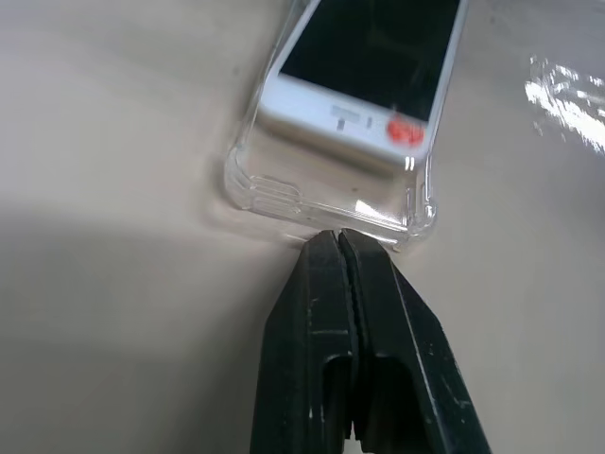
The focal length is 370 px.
Tell me how far into the scene the point at (179, 421) sits, measured from the camera. A rough figure will do.

about 8 centimetres

how far between the point at (344, 232) and the point at (442, 55)
A rough figure will do.

about 8 centimetres

dist the point at (179, 421) to the point at (224, 218)? A rough figure will do.

about 5 centimetres

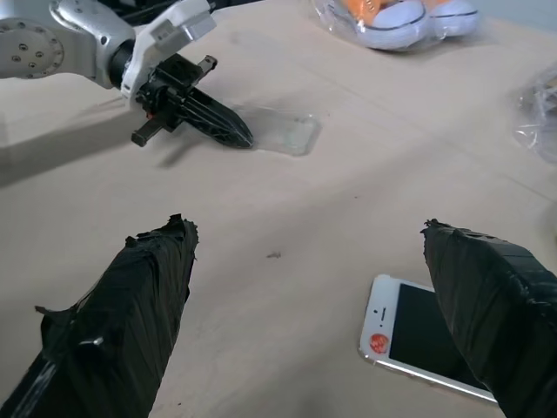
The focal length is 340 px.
Tell me how far into the scene the point at (505, 298) sits, measured from the camera. A rough figure will do.

about 6 centimetres

how far between the point at (271, 199) and the point at (345, 97)
A rough figure will do.

about 19 centimetres

dist the point at (495, 388) to the point at (403, 375)? A rough figure will do.

about 13 centimetres

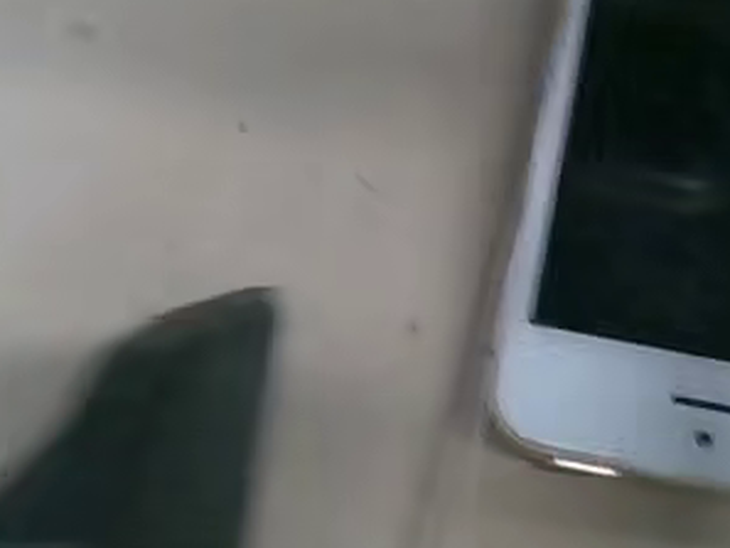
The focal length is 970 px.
Tell me how far into the scene the black screen @ (726, 133) sits, measured from the camera. A rough figure will do.

about 13 centimetres

how far between the black screen @ (726, 133) and the point at (581, 313)
A rough figure will do.

about 4 centimetres

dist the point at (507, 536) to the point at (337, 92)? A rough figure will do.

about 7 centimetres

